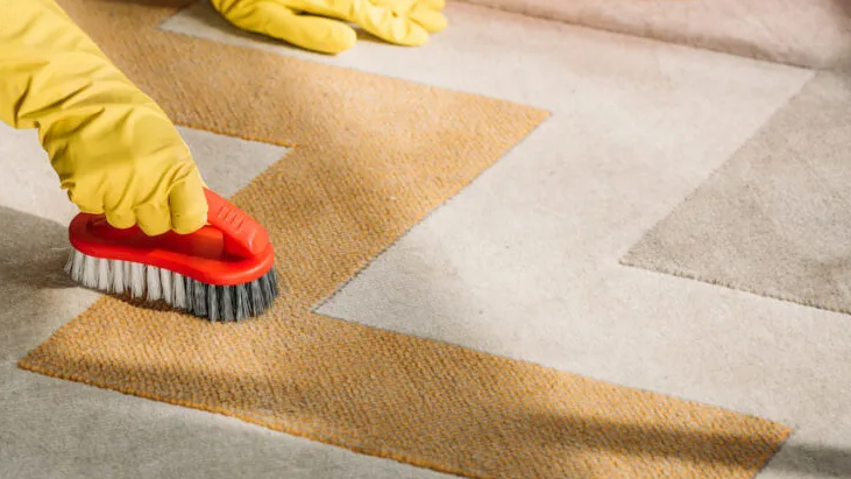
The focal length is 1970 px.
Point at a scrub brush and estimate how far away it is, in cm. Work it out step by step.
Position in the image: (181, 262)
Endpoints: (72, 253), (272, 273)
Span in the image = √((272 - 72)² + (273 - 253)²) = 201 px
Actual span ≈ 14.0 cm
Distance from the camera = focal length × actual span / span in the image = 1970 × 14.0 / 201 = 137.2 cm
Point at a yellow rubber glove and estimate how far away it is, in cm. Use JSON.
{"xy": [64, 97], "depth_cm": 131.6}
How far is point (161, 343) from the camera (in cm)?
135.6
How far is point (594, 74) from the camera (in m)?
1.640
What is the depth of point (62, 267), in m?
1.429
